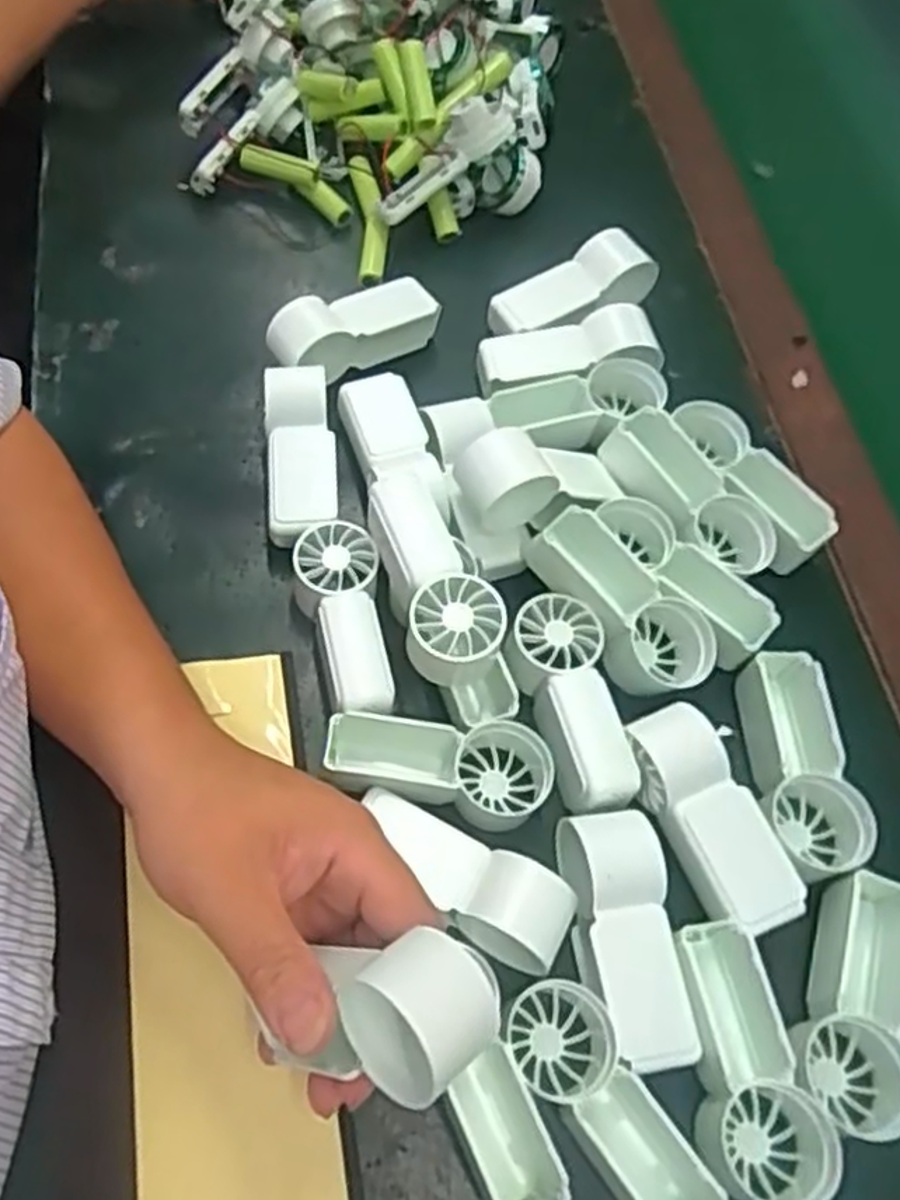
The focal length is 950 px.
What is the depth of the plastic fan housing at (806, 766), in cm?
40.5
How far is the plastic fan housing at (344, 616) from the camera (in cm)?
43.4
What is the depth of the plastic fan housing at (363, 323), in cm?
51.1
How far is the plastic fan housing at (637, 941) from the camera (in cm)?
37.0
